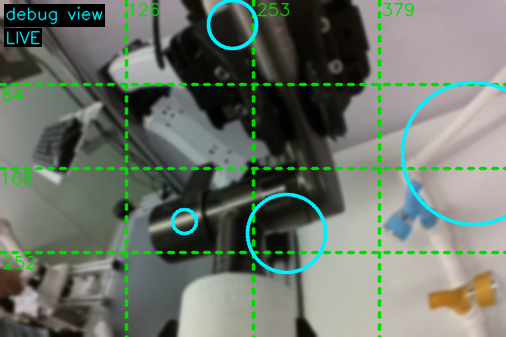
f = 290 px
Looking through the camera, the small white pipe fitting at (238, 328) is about 0.068 m away.
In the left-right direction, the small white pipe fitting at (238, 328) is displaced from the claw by 0.002 m left.
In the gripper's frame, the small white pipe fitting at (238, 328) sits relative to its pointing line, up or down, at 0.025 m up.
